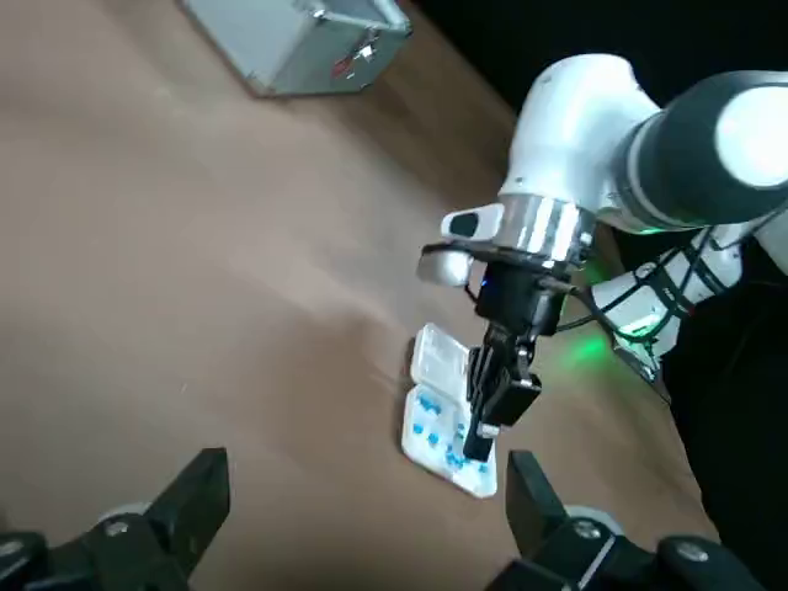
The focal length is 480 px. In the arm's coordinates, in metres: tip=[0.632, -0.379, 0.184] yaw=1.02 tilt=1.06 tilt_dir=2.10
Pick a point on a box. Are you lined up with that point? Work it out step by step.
Box: at (438, 418)
Going straight down, the gripper lands at: (175, 566)
Gap right in the image: about 0.193 m
Gap up in the image: about 0.155 m
Image right, in the arm's axes = (cos(yaw), sin(yaw)) = (cos(1.02), sin(1.02)) = (0.523, 0.852)
Image up, in the arm's axes = (-sin(yaw), cos(yaw)) = (-0.852, 0.523)
Move = gap right * image right + gap up * image up = 0.193 * (0.523, 0.852) + 0.155 * (-0.852, 0.523) = (-0.031, 0.246) m
New position = tip + move = (0.632, -0.379) + (-0.031, 0.246) = (0.601, -0.133) m
Distance to move = sqrt((-0.031)^2 + 0.246^2) = 0.248 m
Lined up (within 0.02 m)? 0.248 >= 0.02, so no
